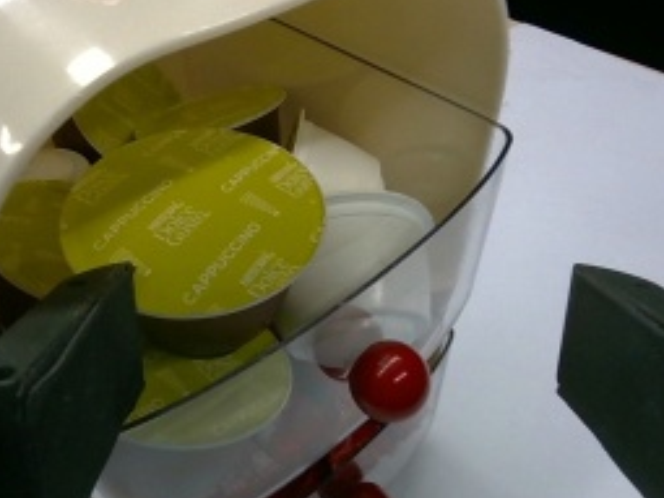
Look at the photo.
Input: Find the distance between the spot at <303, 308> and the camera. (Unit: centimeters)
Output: 13.2 cm
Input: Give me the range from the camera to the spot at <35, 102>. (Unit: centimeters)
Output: 6.9 cm
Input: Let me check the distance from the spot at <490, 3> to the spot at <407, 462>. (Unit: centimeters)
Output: 19.1 cm
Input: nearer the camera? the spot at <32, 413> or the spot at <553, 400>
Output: The spot at <32, 413>
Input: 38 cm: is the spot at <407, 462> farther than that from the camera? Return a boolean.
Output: False
